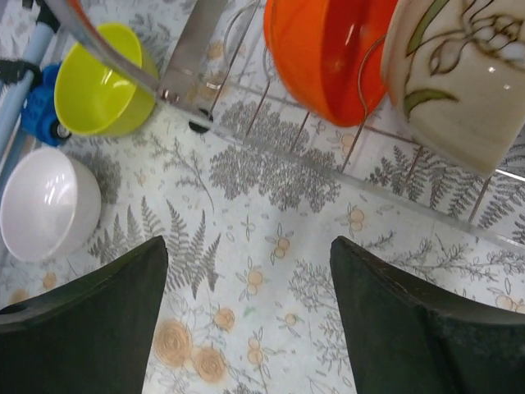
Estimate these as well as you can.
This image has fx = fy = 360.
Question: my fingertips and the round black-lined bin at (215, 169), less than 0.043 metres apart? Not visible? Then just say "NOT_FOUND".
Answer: NOT_FOUND

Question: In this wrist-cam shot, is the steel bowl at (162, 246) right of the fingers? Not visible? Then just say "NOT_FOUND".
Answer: NOT_FOUND

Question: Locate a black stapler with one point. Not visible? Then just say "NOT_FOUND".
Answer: NOT_FOUND

